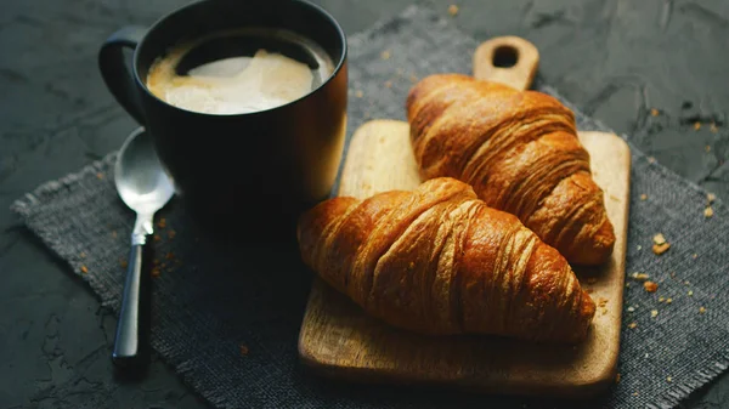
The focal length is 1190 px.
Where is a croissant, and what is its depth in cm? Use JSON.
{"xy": [444, 265], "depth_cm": 48.5}
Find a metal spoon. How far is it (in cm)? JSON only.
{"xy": [143, 200], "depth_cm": 57.1}
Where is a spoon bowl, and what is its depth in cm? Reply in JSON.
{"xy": [141, 175], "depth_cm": 58.1}
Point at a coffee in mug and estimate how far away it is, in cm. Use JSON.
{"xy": [238, 72], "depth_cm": 52.5}
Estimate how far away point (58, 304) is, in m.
0.54
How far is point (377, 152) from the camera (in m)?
0.58
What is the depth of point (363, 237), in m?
0.50
